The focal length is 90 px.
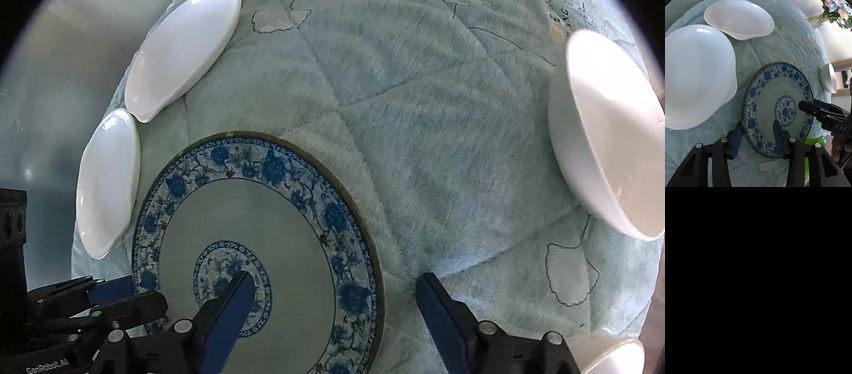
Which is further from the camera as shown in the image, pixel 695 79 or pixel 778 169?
pixel 778 169

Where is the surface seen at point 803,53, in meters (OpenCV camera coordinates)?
(0.131, -0.120, 0.216)

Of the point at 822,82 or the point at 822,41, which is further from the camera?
the point at 822,41

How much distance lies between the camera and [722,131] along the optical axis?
0.313 ft

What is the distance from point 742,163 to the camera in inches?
3.99

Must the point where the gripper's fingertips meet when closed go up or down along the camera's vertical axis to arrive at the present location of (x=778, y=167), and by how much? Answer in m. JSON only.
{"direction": "down", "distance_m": 0.111}

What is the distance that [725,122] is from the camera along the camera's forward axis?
0.324ft

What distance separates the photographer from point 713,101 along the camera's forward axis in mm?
74

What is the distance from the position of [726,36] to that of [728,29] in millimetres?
19

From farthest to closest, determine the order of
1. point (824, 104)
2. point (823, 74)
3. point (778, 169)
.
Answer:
point (823, 74) > point (824, 104) > point (778, 169)

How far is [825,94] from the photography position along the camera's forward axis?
27.5cm

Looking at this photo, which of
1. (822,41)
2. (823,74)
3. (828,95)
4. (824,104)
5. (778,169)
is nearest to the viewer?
(778,169)

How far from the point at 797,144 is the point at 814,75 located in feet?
0.82

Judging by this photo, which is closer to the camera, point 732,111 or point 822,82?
point 732,111

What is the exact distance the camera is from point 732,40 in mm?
114

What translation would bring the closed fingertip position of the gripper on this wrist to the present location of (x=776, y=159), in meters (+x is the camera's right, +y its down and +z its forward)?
(0.035, 0.084, 0.005)

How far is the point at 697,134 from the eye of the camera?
0.256ft

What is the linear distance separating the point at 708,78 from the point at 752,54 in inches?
3.31

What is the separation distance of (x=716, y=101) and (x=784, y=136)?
72 millimetres

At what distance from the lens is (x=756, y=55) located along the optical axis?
0.441 feet

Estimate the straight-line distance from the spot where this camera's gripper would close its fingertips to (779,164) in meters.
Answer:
0.11

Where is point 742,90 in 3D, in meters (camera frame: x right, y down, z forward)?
(-0.021, -0.004, 0.117)

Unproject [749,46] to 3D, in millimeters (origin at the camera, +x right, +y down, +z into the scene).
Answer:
(-14, -78, 130)

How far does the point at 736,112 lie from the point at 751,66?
0.07 meters

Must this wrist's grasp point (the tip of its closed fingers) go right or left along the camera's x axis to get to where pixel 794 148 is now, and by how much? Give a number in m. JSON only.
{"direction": "right", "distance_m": 0.029}

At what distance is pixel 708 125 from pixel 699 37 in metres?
0.10

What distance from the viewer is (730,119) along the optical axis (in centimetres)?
10.3
